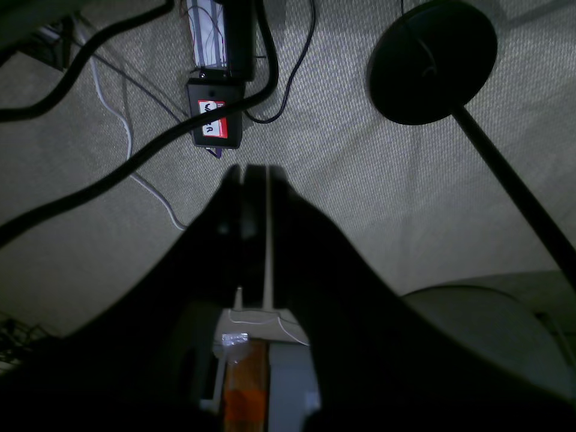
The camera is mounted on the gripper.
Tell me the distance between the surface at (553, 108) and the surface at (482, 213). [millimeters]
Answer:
About 122mm
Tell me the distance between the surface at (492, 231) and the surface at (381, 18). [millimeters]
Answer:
About 276mm
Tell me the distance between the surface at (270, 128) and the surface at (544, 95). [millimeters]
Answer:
About 231mm
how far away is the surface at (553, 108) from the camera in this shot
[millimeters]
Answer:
About 298mm
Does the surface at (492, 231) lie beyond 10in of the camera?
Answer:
Yes
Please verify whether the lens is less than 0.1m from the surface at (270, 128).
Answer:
No
